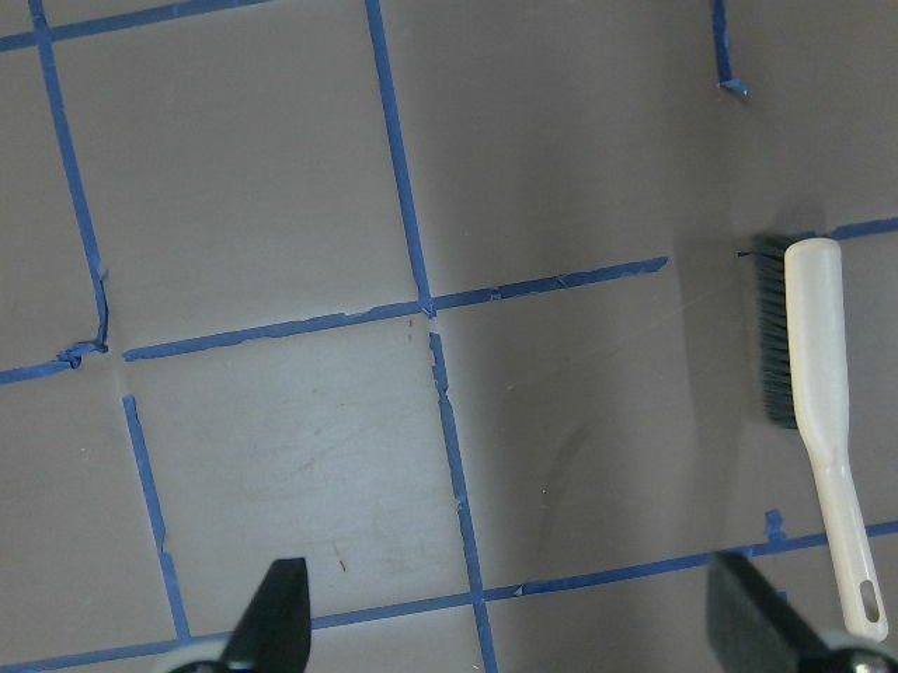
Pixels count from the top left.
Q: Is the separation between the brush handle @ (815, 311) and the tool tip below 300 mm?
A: No
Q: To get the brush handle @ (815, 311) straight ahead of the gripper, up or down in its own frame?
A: Up
